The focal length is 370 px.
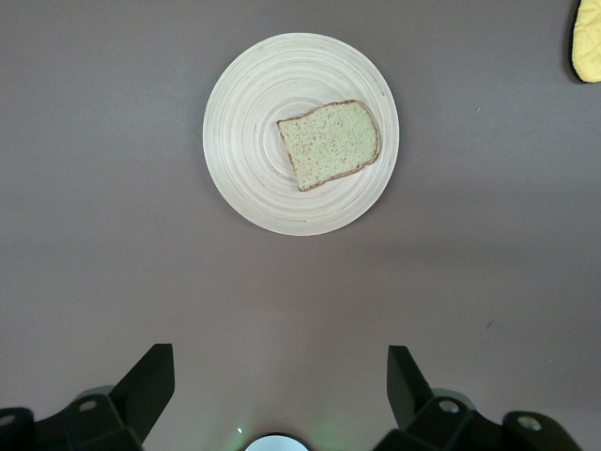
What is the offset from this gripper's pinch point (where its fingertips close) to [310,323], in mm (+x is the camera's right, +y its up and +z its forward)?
(23, -109, 497)

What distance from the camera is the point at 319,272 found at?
2.105 ft

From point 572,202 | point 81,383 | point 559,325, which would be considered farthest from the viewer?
point 81,383

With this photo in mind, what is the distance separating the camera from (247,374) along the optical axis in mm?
687

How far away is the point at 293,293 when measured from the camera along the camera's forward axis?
2.134 feet

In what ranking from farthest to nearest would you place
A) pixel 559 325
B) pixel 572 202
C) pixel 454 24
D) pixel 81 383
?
pixel 81 383 > pixel 559 325 > pixel 572 202 > pixel 454 24

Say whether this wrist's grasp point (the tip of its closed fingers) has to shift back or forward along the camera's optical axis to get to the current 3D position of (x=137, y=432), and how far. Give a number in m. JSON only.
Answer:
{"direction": "back", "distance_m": 0.038}

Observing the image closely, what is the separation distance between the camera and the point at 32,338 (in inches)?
26.78

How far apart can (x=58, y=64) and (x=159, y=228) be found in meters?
0.301

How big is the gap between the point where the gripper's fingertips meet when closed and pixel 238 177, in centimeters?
46.4

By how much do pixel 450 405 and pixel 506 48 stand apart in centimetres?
62.0

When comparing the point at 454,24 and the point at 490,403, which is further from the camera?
the point at 490,403

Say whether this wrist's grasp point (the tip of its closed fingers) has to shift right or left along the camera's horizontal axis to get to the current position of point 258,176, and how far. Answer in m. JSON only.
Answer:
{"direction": "left", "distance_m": 0.063}

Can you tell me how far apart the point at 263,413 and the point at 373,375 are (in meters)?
0.227

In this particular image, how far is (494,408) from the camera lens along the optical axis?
690mm

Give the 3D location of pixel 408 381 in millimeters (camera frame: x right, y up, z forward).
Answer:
(35, -50, 120)

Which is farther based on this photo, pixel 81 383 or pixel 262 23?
pixel 81 383

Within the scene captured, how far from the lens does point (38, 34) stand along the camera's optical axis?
0.565 meters

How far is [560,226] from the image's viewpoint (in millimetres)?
608

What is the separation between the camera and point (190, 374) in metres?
0.690

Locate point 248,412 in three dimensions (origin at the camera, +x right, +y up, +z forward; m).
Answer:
(-0.107, -0.357, 0.705)

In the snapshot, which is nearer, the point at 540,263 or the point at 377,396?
the point at 540,263

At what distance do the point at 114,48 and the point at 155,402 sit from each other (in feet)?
1.991

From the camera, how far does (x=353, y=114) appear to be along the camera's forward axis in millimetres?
555

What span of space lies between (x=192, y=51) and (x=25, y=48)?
0.264 m

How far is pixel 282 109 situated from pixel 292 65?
0.067 m

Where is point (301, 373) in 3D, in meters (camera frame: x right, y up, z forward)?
(-0.003, -0.271, 0.683)
